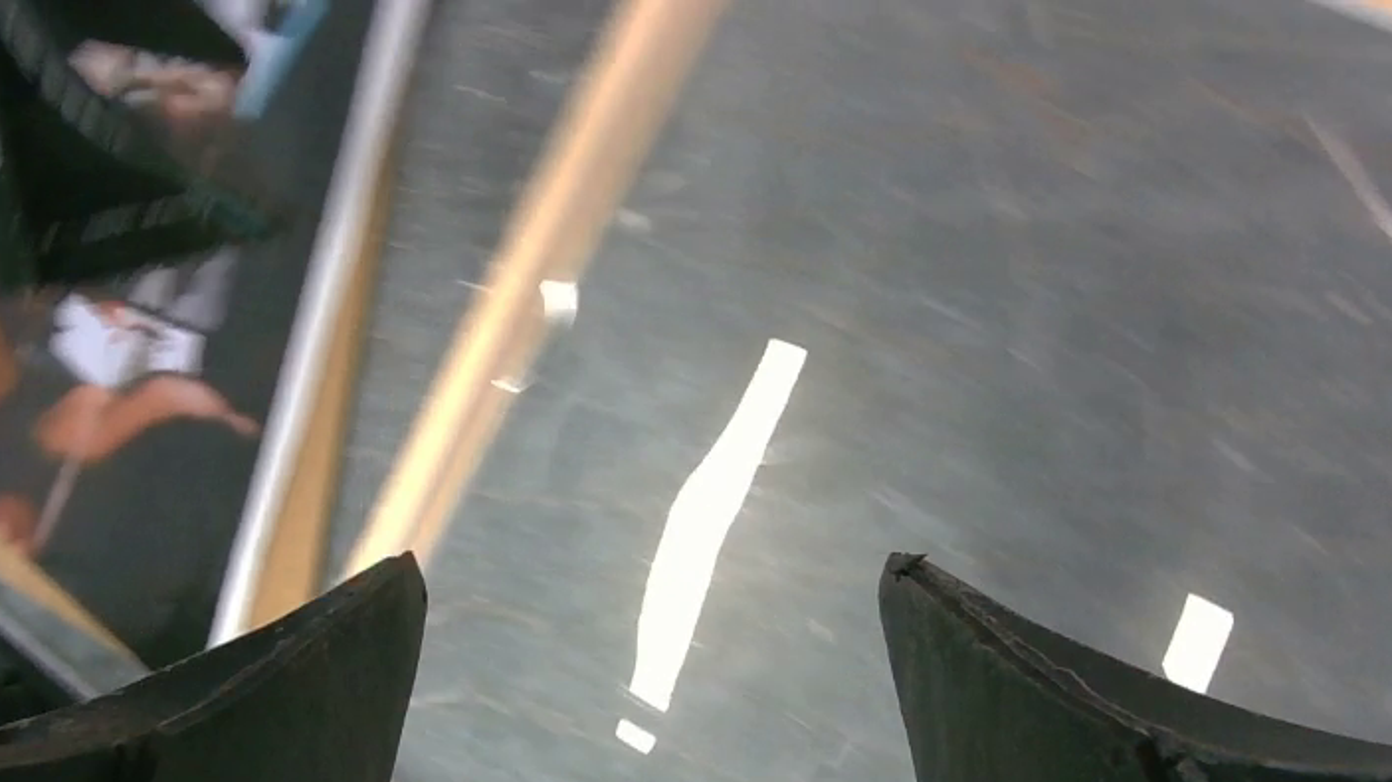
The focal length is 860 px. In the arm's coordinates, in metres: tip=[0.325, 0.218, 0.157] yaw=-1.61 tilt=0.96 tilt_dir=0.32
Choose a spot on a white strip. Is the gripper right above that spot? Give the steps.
White strip: at (1208, 622)
Going straight down, the gripper lands at: (851, 523)
Gap right in the picture ≈ 0.099 m
Gap up in the picture ≈ -0.024 m
Picture right, in the arm's axes = (cos(yaw), sin(yaw)) = (cos(-1.61), sin(-1.61)) = (-0.039, -0.999)
Picture up, in the arm's axes = (-sin(yaw), cos(yaw)) = (0.999, -0.039)
Move = gap right * picture right + gap up * picture up = 0.099 * (-0.039, -0.999) + (-0.024) * (0.999, -0.039) = (-0.028, -0.098) m
Goal = tip + move = (0.325, 0.218) + (-0.028, -0.098) = (0.297, 0.120) m
Length of the move = sqrt((-0.028)^2 + (-0.098)^2) = 0.102 m
Lined up (within 0.02 m)? 0.102 >= 0.02, so no
